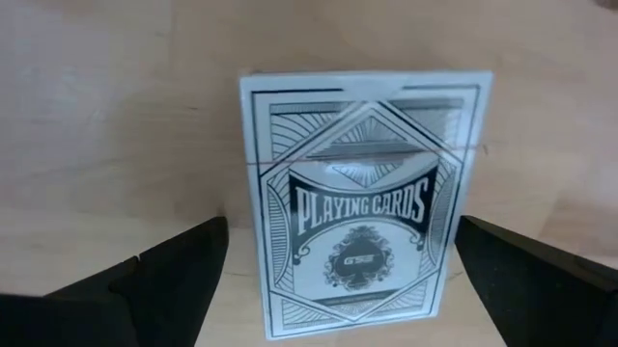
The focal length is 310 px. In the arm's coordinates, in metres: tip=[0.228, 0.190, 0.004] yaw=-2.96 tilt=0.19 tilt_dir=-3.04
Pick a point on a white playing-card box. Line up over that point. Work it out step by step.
White playing-card box: pixel (362, 193)
Where the gripper would land: (340, 227)
Offset right in the picture ≈ 0.003 m
Offset up in the picture ≈ 0.018 m
Picture right, in the arm's axes = (cos(yaw), sin(yaw)) = (cos(-2.96), sin(-2.96)) = (-0.984, -0.181)
Picture up, in the arm's axes = (-sin(yaw), cos(yaw)) = (0.181, -0.984)
Move = offset right × picture right + offset up × picture up = 0.003 × (-0.984, -0.181) + 0.018 × (0.181, -0.984) = (0.000, -0.018) m
Goal = tip + move = (0.228, 0.190) + (0.000, -0.018) = (0.228, 0.172) m
Distance to move = √(0.000² + (-0.018)²) = 0.018 m
Lined up before moving (within 0.02 m)? 0.018 < 0.02, so yes
